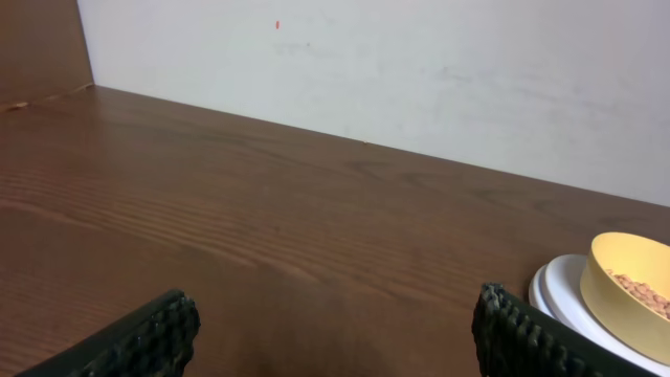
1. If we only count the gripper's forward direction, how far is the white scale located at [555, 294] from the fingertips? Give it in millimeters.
Approximately 165 mm
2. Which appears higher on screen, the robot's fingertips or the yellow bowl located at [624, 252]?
The yellow bowl located at [624, 252]
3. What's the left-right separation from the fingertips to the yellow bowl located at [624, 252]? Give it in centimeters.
Right: 27.6 cm
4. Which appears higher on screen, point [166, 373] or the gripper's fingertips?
The gripper's fingertips
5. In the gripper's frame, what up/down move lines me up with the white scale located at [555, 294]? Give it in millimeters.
Down: 150 mm
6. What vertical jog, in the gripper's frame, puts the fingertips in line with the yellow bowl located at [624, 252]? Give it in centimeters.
Down: 12.4 cm
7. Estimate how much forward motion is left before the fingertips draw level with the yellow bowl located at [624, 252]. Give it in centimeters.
Approximately 19.4 cm
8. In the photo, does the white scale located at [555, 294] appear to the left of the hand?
Nope
